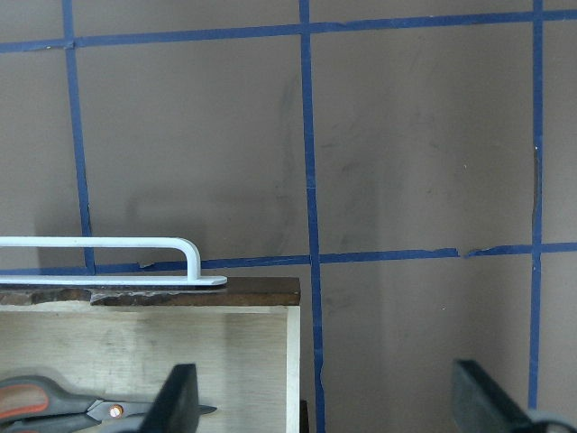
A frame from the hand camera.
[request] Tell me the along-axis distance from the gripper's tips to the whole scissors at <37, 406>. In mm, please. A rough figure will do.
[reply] About 171 mm
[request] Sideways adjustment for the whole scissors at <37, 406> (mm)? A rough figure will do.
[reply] 220 mm to the left
